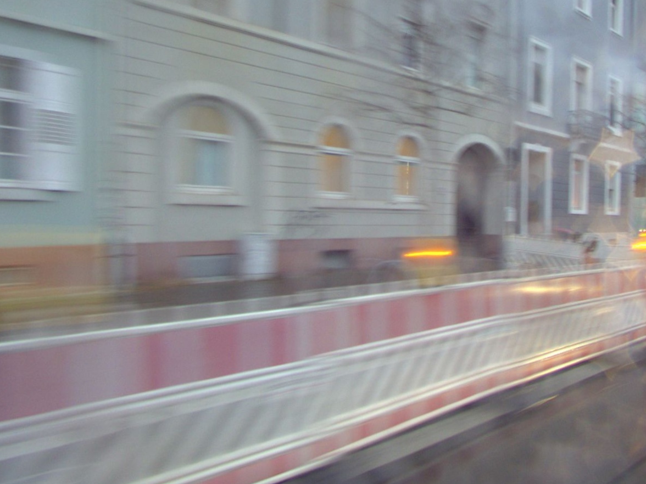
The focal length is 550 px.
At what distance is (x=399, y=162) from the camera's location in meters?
14.9

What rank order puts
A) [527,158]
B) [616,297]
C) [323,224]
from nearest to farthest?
[616,297]
[323,224]
[527,158]

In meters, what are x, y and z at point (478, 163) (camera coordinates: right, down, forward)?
(5.22, -2.51, 17.86)

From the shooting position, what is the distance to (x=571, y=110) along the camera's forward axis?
2036 centimetres

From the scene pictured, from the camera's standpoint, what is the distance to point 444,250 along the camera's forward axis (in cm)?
1575

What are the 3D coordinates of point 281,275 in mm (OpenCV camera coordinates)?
(-882, 698, 11905)

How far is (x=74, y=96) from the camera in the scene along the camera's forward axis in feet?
30.7

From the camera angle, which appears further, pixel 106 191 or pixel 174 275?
pixel 174 275

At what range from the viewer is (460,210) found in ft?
62.9

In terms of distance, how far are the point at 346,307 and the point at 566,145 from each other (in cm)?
1520

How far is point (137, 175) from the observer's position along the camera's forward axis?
33.2 feet

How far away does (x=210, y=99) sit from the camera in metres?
11.1

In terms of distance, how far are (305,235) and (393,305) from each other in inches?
157

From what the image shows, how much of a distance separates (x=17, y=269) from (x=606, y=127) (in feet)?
68.0

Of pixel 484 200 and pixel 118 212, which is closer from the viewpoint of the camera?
pixel 118 212

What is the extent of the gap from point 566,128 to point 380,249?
10.9 meters

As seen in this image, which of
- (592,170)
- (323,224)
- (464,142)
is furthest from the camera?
(592,170)

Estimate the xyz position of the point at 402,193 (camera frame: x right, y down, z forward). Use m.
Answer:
(2.20, -1.27, 14.82)

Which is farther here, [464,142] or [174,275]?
[464,142]

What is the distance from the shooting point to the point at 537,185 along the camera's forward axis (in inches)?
798

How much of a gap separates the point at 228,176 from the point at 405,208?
17.1 ft

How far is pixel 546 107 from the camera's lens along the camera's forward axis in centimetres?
1912

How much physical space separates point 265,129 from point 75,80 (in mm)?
3780
